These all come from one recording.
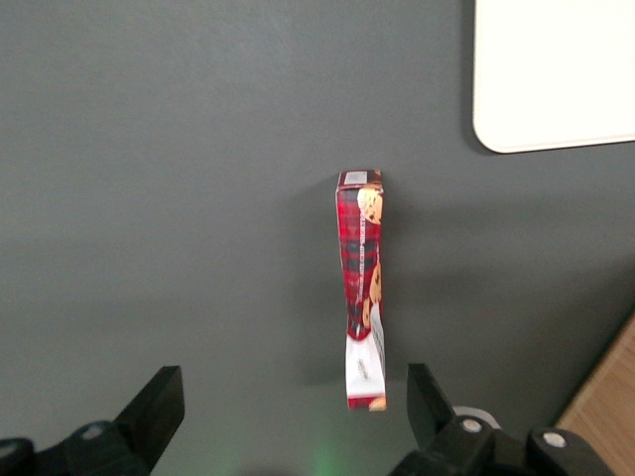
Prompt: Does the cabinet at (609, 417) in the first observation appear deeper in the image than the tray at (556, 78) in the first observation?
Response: Yes

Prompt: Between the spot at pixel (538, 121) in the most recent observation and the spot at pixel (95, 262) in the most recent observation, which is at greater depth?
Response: The spot at pixel (95, 262) in the most recent observation

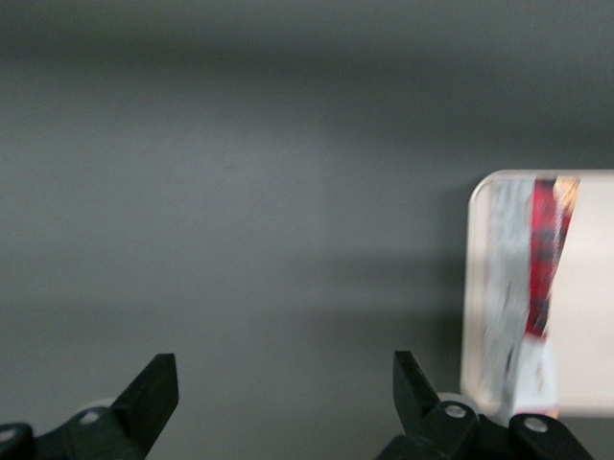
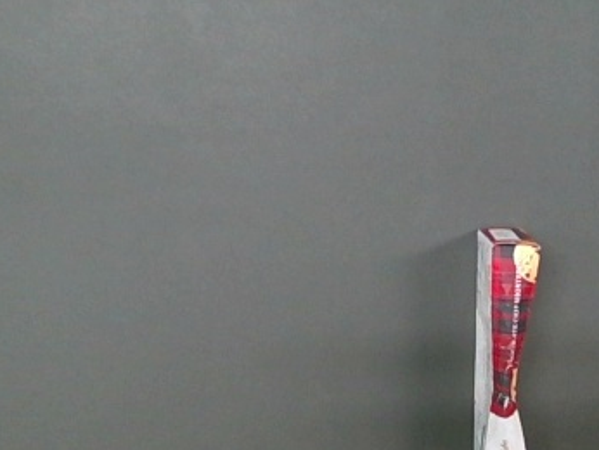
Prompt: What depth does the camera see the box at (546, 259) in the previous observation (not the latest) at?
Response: 0.328 metres

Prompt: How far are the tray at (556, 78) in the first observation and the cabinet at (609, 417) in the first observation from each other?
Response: 0.363 metres

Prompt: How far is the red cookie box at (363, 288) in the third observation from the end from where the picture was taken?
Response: 0.341 metres

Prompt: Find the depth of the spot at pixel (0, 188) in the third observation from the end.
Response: 0.416 metres

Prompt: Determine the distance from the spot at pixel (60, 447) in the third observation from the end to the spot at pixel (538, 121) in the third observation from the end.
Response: 0.431 metres

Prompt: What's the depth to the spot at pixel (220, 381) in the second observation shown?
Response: 0.432 metres

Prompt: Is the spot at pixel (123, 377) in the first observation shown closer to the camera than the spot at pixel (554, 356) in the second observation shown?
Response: No

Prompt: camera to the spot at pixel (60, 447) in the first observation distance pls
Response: 0.102 metres

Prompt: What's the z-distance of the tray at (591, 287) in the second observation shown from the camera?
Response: 0.409 metres

